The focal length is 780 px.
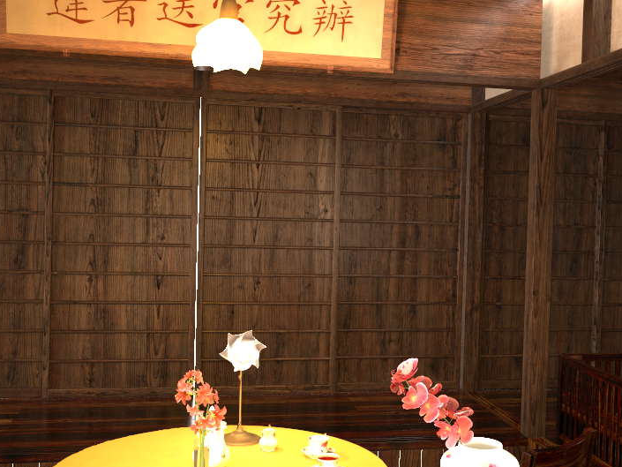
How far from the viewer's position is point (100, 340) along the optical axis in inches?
207

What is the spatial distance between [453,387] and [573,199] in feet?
5.39

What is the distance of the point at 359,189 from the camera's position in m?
5.50

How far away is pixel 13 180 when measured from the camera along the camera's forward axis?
519cm

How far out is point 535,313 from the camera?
4.41 metres

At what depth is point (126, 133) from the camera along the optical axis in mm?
5228

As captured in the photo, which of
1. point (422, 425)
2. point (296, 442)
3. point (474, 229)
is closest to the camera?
point (296, 442)

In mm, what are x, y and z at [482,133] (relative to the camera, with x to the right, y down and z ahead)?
(1224, -714, 5528)

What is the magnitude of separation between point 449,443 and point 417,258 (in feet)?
12.4

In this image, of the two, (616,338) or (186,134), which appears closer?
(186,134)

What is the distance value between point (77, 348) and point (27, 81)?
5.72 feet

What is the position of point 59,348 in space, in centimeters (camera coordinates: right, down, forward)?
(-163, 75, 522)

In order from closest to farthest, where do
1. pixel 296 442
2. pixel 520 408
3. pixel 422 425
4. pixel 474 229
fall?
pixel 296 442 < pixel 422 425 < pixel 520 408 < pixel 474 229

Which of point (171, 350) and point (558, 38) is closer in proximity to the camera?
point (558, 38)

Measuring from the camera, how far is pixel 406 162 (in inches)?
218

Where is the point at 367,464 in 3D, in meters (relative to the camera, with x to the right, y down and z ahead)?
(0.23, 0.93, 3.14)

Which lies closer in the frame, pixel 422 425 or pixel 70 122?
pixel 422 425

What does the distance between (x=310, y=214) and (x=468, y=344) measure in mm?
1482

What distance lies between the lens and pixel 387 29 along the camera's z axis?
13.7 ft

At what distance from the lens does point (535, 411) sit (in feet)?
14.5

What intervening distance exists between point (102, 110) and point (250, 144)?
38.4 inches

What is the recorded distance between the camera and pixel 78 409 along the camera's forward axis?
495 cm

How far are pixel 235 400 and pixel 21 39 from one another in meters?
2.58
